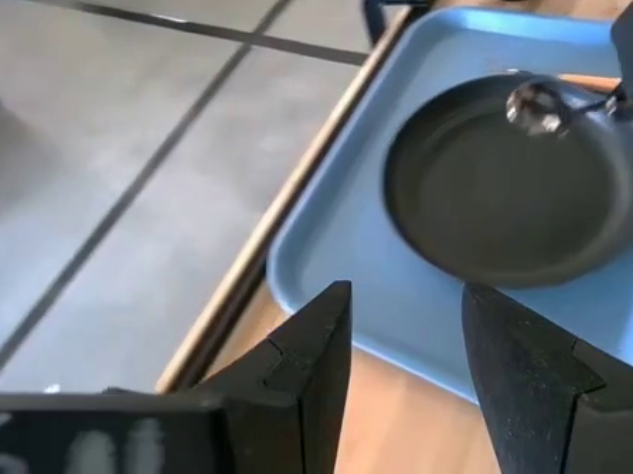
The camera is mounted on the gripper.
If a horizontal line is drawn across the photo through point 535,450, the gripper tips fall above it.
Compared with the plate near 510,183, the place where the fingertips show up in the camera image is lower.
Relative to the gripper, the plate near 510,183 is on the right.
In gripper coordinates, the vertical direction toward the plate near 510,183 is down.
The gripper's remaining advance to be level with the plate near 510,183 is 36.4 centimetres.
